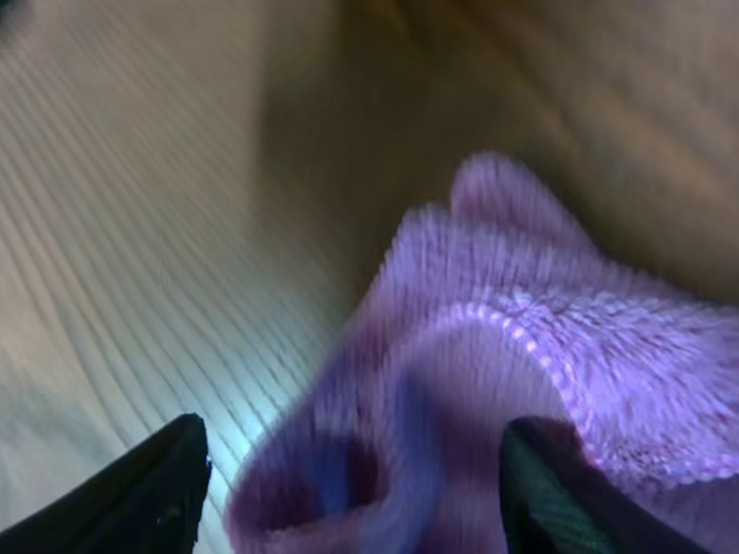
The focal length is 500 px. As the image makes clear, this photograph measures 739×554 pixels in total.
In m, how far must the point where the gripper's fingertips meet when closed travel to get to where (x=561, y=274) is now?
0.065

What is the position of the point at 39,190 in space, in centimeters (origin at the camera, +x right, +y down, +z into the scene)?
(-14.3, -3.8, 20.9)

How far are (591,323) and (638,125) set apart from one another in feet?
0.278

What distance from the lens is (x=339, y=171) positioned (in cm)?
17.8

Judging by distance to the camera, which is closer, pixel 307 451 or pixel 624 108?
pixel 307 451

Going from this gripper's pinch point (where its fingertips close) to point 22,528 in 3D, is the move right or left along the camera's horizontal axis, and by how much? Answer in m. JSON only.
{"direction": "left", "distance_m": 0.035}

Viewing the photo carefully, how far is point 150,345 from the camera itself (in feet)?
0.593

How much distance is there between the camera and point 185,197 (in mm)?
191

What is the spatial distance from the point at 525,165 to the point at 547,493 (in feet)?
0.376

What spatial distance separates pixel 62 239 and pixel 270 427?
120 millimetres

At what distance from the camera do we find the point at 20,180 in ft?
0.699

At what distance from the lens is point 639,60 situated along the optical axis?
0.163 metres

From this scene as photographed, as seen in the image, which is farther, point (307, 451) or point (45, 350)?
point (45, 350)

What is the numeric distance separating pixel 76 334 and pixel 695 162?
222mm

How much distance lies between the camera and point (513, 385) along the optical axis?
115 millimetres

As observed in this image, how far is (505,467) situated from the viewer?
0.307 feet

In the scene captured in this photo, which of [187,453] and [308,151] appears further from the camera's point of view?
[308,151]

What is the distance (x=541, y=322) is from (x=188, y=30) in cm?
19.1

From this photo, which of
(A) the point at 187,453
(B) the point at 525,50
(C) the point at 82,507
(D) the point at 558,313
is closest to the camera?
(C) the point at 82,507

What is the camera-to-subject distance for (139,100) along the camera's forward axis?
207 millimetres

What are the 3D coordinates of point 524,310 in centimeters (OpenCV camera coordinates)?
(3.5, 0.7, 11.3)

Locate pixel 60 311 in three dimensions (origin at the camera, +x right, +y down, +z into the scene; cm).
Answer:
(-12.3, 1.4, 19.3)

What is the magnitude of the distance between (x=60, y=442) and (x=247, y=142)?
0.132 m

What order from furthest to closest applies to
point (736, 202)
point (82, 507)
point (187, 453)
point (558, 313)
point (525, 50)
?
point (525, 50) → point (736, 202) → point (558, 313) → point (187, 453) → point (82, 507)

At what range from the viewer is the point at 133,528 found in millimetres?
65

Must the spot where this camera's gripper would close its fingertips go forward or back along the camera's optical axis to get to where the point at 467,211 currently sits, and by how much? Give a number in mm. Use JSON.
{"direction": "forward", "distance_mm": 38}

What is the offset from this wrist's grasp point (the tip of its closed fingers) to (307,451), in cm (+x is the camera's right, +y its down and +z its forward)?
(-1.2, 0.9, 3.0)
